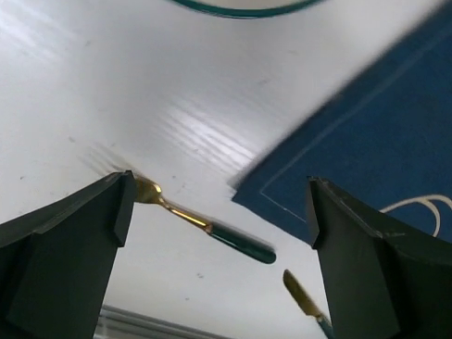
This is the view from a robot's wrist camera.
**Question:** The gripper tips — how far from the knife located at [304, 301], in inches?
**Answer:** 12.9in

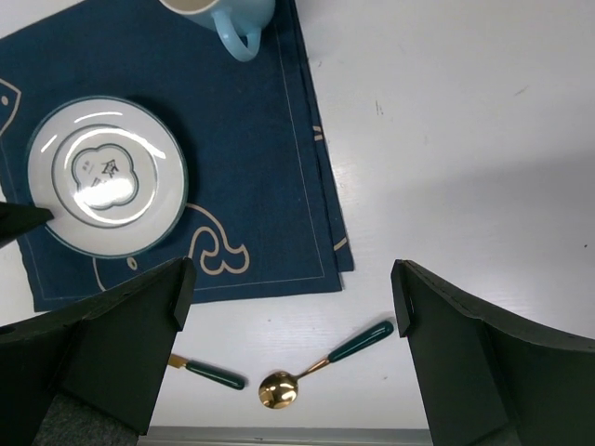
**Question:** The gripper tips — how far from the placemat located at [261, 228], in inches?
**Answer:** 10.1in

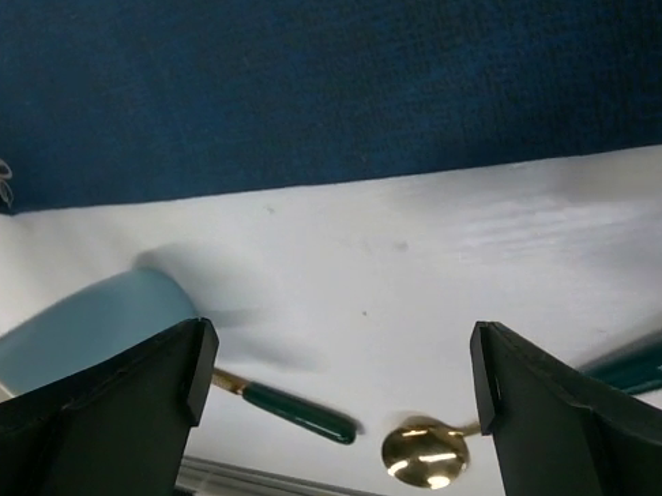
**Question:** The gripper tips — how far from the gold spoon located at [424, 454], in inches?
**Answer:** 5.6in

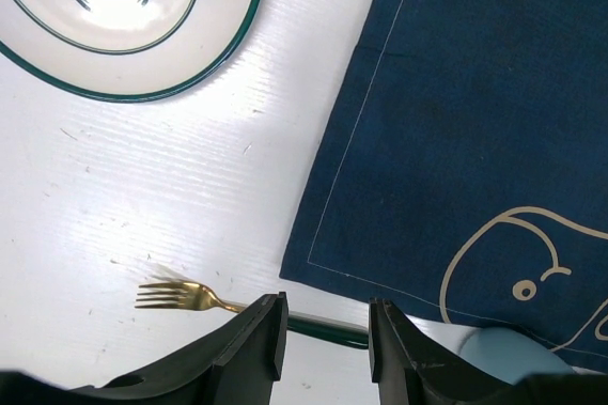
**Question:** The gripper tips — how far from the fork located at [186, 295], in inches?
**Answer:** 8.5in

